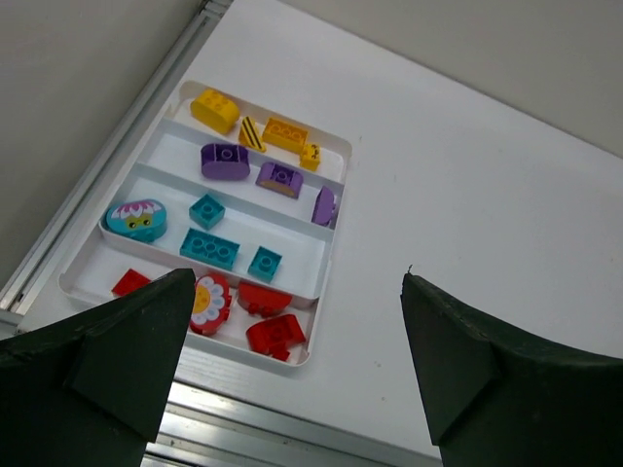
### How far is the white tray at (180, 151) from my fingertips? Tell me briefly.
The separation between the fingertips and the white tray at (180, 151) measures 0.430 meters.

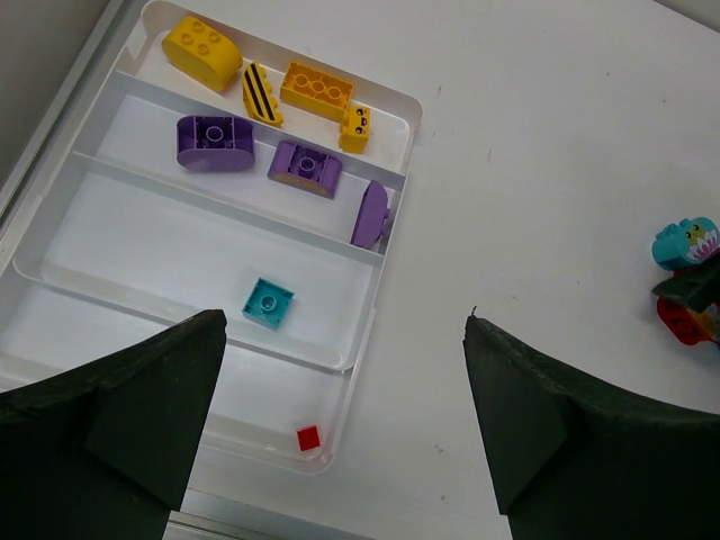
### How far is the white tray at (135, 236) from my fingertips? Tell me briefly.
The separation between the fingertips and the white tray at (135, 236) measures 0.285 meters.

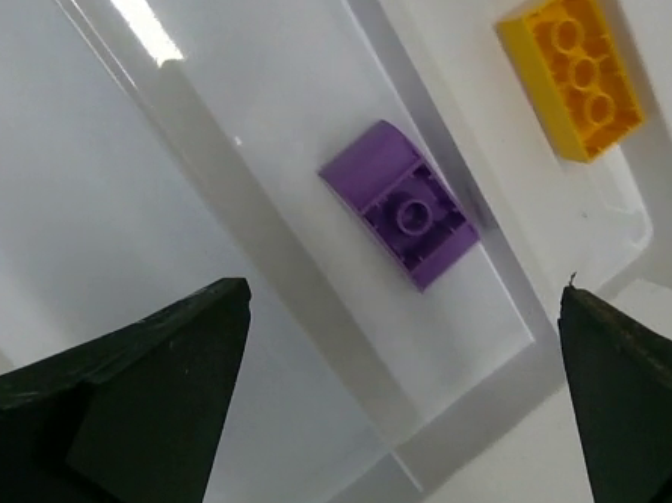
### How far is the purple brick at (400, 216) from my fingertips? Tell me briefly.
The separation between the fingertips and the purple brick at (400, 216) measures 0.067 meters.

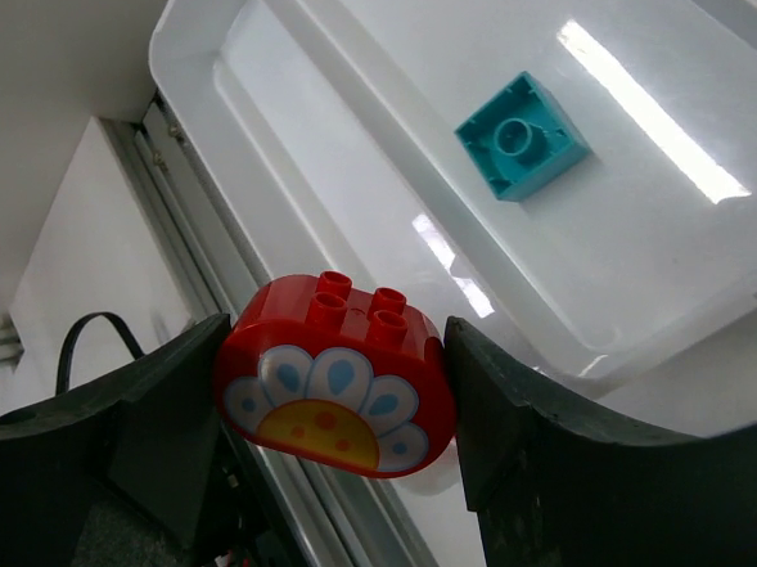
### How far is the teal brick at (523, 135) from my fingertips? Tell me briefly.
The separation between the fingertips and the teal brick at (523, 135) measures 0.094 meters.

